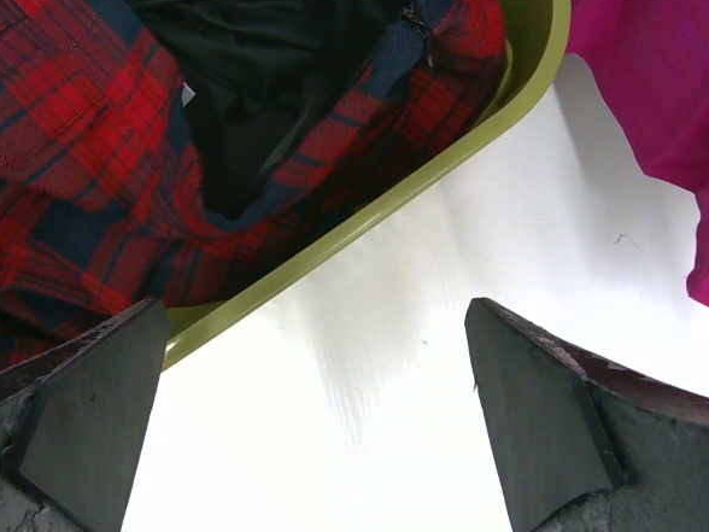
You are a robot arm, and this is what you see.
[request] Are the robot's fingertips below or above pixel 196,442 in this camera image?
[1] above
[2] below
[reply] [1] above
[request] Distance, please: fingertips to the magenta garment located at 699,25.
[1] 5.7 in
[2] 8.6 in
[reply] [2] 8.6 in
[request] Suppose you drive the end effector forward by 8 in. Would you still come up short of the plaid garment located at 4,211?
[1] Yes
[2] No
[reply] [2] No
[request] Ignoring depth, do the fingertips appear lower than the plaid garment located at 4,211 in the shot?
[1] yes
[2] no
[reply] [1] yes
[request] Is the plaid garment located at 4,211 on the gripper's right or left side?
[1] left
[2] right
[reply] [1] left
